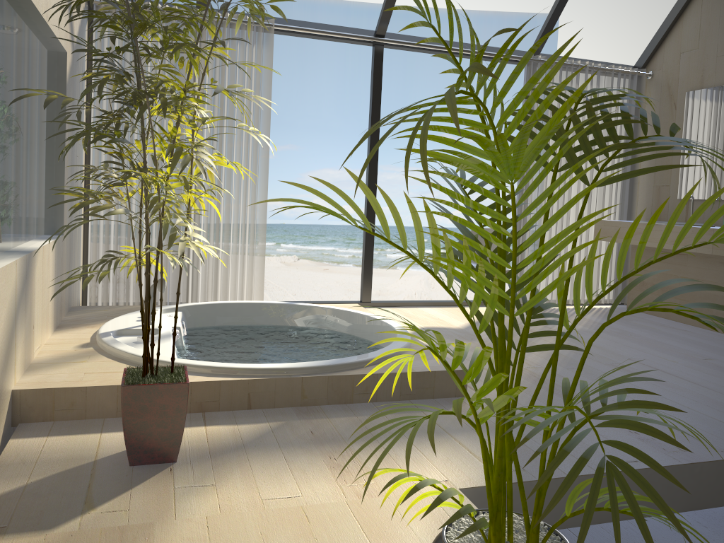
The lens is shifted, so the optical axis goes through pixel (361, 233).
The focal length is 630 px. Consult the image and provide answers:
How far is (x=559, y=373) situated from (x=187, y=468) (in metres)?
2.06

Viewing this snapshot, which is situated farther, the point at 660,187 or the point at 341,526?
the point at 660,187

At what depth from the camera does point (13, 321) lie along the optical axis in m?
2.23

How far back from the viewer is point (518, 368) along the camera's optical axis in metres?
1.22

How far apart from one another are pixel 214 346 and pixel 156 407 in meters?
1.48

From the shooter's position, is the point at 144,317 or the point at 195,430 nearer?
the point at 144,317

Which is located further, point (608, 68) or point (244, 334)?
point (608, 68)

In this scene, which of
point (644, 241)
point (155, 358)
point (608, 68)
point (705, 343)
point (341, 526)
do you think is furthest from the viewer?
point (608, 68)

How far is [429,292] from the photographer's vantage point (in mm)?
15685

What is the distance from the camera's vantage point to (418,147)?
15.4m

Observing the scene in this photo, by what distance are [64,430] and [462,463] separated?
1.39 m

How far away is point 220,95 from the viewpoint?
4.44 metres

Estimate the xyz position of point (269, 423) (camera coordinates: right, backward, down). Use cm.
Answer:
(-35, -237, 72)

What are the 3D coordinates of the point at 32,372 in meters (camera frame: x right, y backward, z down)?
(-1.29, -2.44, 0.54)

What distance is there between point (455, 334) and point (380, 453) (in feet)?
6.74

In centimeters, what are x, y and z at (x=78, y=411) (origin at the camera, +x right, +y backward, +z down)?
(-105, -231, 66)

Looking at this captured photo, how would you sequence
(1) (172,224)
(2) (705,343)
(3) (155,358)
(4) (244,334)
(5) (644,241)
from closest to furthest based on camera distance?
(5) (644,241), (1) (172,224), (3) (155,358), (4) (244,334), (2) (705,343)

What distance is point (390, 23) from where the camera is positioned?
15.2 m

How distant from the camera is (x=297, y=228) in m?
15.2

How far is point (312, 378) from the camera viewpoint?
2582mm

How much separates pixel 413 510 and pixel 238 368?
3.40ft

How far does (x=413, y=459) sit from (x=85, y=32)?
345 cm

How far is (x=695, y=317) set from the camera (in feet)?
3.18
